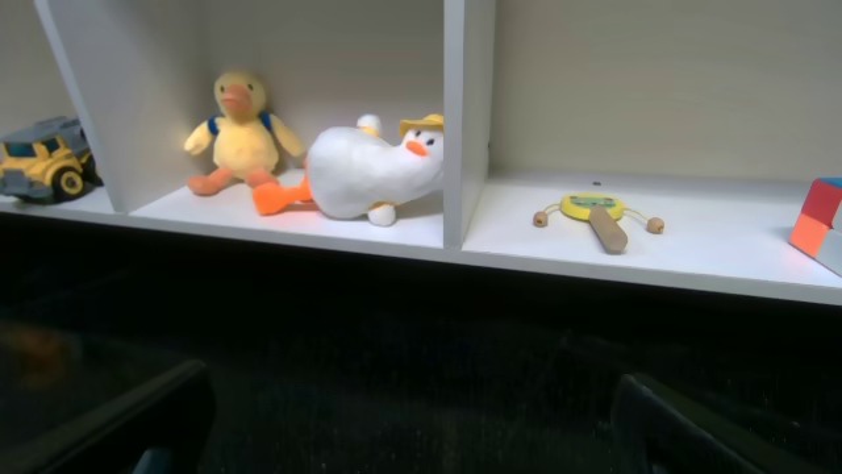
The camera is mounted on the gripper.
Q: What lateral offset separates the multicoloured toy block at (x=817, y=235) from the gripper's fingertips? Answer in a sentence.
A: The sideways correction needed to align the end effector with the multicoloured toy block at (x=817, y=235) is 22.8 cm right.
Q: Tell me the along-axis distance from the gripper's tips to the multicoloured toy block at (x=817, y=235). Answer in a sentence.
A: In the pointing direction, the distance still to close between the jaws and the multicoloured toy block at (x=817, y=235) is 16.4 cm.
